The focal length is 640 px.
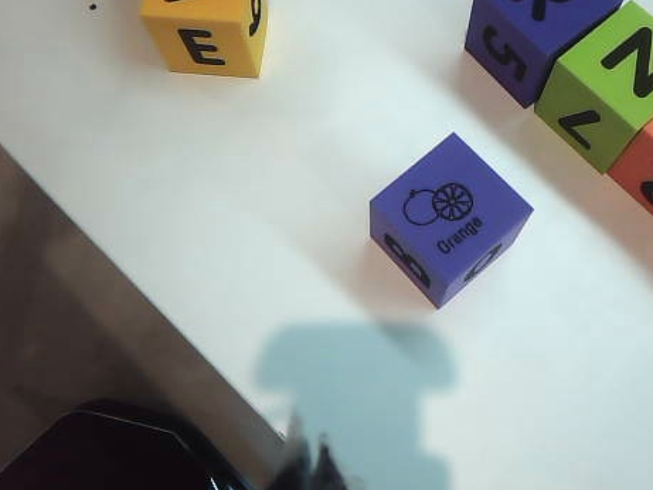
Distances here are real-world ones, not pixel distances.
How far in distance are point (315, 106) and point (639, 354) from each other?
0.207 meters

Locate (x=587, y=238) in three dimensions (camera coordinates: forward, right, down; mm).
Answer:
(317, 131, -3)

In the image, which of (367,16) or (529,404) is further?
(367,16)

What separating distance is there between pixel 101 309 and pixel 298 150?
0.857 metres

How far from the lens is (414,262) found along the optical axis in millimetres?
287

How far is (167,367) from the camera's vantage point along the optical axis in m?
1.070

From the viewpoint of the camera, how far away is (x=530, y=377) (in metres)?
0.301

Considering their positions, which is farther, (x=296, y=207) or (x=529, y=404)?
(x=296, y=207)

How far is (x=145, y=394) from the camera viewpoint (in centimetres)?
106.6

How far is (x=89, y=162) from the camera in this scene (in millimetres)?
354

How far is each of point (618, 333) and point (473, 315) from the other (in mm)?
69

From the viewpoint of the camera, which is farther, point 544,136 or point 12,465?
point 12,465

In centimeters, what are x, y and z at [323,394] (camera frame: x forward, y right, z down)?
(30.9, -0.1, 7.0)

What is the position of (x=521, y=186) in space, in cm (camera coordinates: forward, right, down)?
(32.8, 10.2, -3.0)

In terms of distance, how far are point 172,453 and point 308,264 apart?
710 millimetres

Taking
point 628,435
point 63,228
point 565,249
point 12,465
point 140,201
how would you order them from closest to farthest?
point 628,435 → point 565,249 → point 140,201 → point 12,465 → point 63,228

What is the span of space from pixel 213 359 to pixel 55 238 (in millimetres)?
931

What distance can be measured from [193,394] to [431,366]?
0.811 metres

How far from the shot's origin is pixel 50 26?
381mm

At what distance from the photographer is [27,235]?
3.805 feet

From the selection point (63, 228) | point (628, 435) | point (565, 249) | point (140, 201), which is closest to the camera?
point (628, 435)

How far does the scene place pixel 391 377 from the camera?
30.8 cm

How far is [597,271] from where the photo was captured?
1.024 feet
